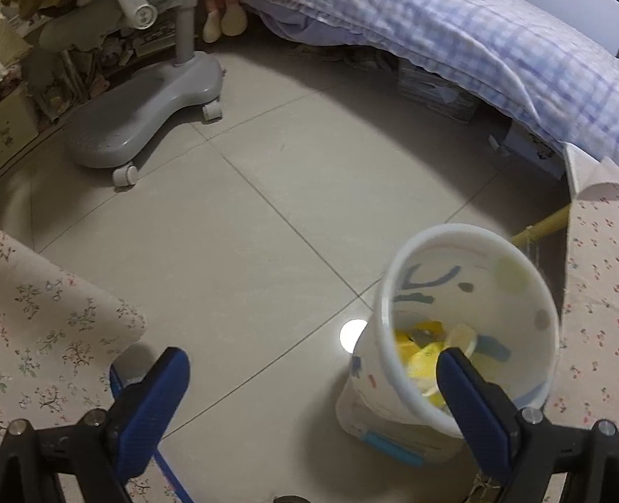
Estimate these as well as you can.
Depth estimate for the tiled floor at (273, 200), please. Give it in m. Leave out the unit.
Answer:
0.677
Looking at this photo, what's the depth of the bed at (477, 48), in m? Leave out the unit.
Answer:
0.479
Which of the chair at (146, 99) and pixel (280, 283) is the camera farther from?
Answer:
chair at (146, 99)
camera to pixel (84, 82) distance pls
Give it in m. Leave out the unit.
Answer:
0.918
